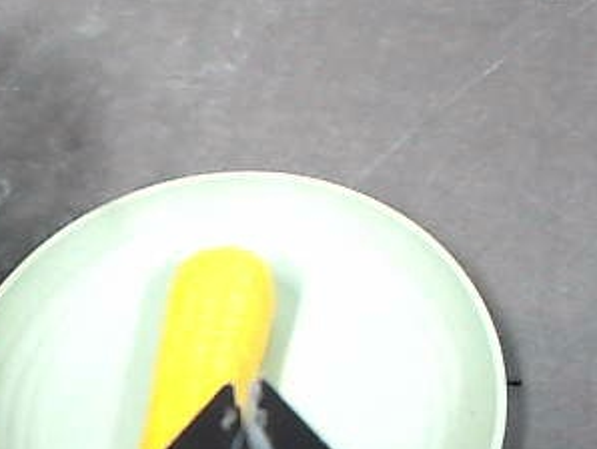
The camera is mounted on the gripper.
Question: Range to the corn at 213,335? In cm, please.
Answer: 32 cm

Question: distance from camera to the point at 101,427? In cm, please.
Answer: 34 cm

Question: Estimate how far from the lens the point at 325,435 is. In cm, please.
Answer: 33 cm

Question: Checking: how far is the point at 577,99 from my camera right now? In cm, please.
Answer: 45 cm

